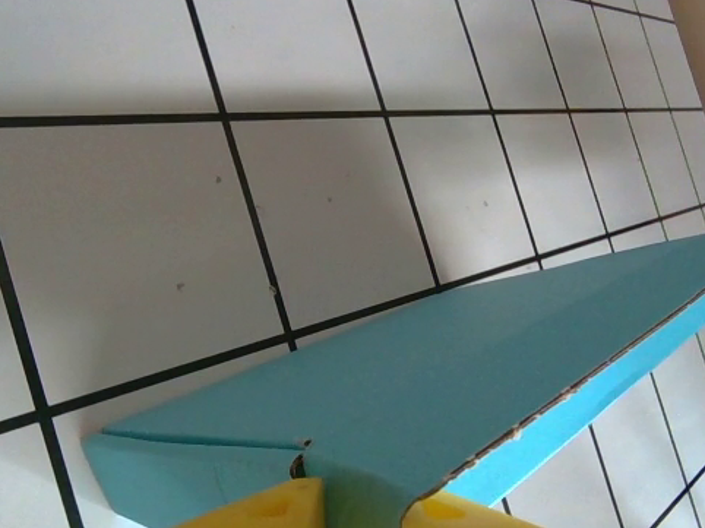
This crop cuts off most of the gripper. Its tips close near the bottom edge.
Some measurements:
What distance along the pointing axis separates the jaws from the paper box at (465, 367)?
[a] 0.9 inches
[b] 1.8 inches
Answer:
b
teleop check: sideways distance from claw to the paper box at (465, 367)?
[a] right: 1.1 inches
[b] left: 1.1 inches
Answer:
a
